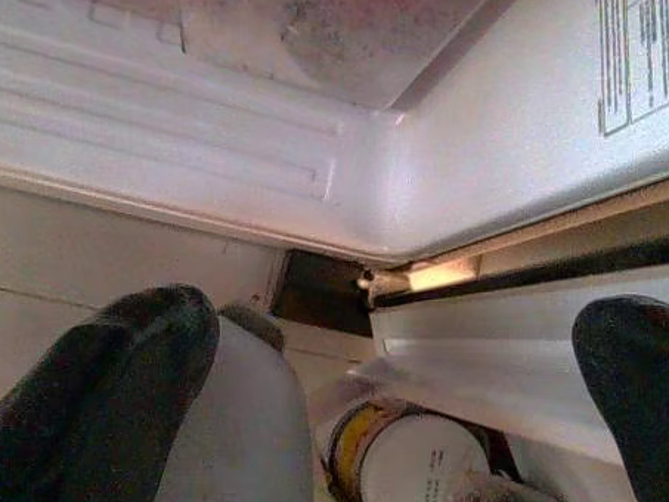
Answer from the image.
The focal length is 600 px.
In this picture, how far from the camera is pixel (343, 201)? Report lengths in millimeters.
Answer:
400 mm, roughly.
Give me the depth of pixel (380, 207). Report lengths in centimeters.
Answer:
Roughly 40.4 cm from the viewpoint.
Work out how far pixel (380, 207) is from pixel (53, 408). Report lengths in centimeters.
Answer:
They're about 35.0 cm apart.
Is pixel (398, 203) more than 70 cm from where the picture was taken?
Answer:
No.
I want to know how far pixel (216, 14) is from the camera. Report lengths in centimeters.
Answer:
Roughly 32.1 cm from the viewpoint.
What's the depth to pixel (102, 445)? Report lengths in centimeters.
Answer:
Roughly 6.6 cm from the viewpoint.
